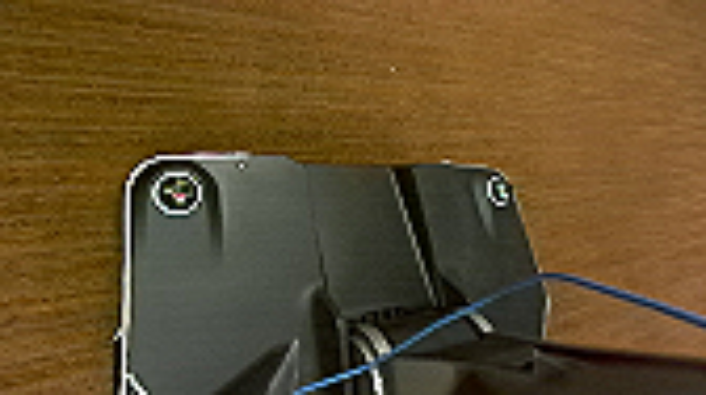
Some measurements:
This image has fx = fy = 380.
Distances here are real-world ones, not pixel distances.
distance from point (224,165) to point (241,199) is roughly 2 inches
The depth at point (229,355) is 17 inches.
In this image, the depth of point (371,216) is roughly 25 inches.
